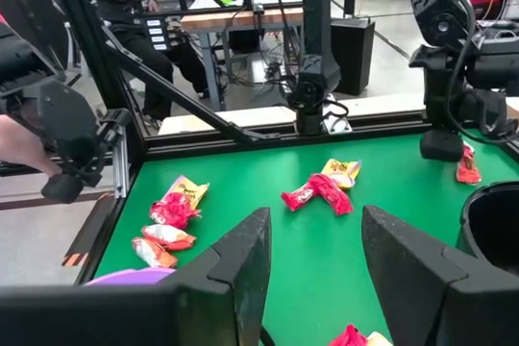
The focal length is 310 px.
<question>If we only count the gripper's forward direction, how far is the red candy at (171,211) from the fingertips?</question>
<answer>Estimated 0.339 m.</answer>
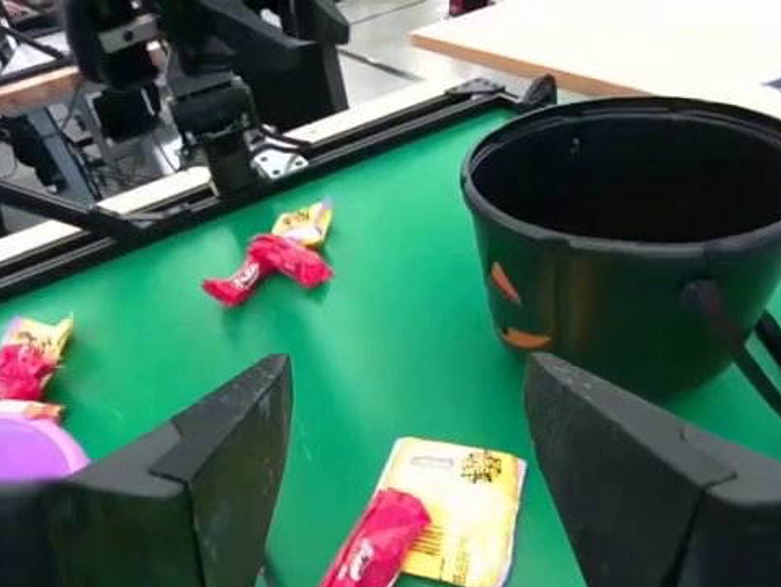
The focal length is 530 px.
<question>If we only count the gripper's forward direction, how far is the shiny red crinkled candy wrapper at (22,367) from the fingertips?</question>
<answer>Estimated 0.288 m.</answer>
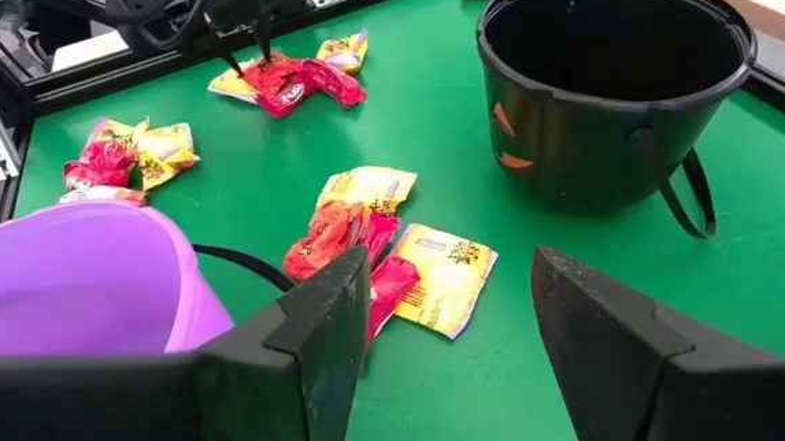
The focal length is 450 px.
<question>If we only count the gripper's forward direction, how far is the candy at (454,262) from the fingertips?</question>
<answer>Estimated 0.206 m.</answer>
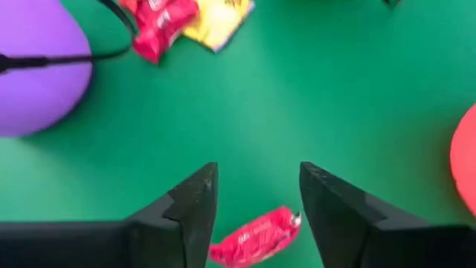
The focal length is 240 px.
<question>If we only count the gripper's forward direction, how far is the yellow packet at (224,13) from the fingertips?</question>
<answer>Estimated 0.212 m.</answer>
